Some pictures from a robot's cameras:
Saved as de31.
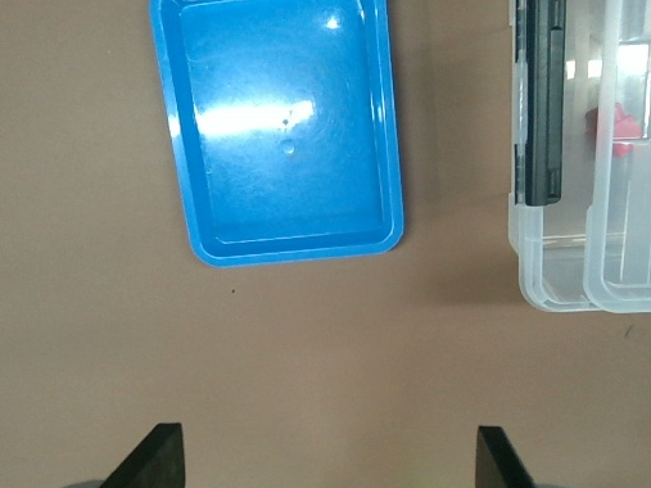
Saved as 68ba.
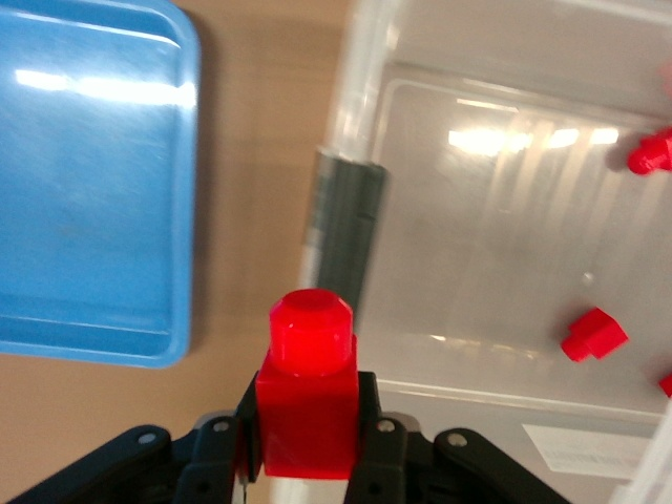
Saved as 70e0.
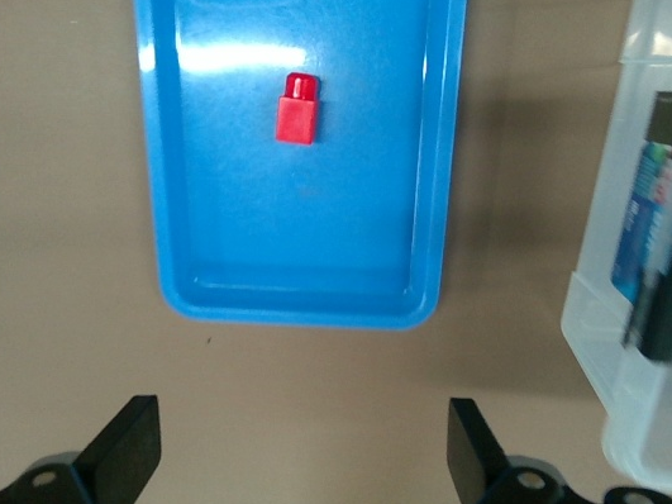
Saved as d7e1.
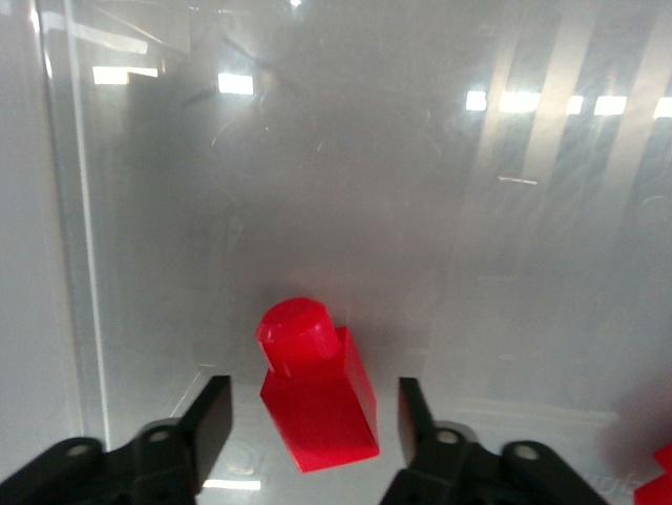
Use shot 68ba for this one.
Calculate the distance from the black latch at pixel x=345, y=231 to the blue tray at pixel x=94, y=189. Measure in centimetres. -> 28.2 cm.
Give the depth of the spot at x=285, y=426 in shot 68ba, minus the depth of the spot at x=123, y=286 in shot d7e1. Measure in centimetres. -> -3.9 cm.
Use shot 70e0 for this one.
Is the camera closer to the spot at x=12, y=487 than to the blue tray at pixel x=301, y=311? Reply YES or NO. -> YES.
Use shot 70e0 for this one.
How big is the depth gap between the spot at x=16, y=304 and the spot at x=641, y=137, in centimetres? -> 15.0 cm.
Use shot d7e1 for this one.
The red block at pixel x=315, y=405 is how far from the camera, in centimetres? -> 13.5 cm.
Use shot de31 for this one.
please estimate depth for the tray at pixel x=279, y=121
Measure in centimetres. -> 61.4 cm.
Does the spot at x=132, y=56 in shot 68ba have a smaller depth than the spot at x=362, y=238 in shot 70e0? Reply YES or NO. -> YES.
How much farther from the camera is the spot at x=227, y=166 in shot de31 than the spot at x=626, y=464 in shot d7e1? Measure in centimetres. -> 45.3 cm.
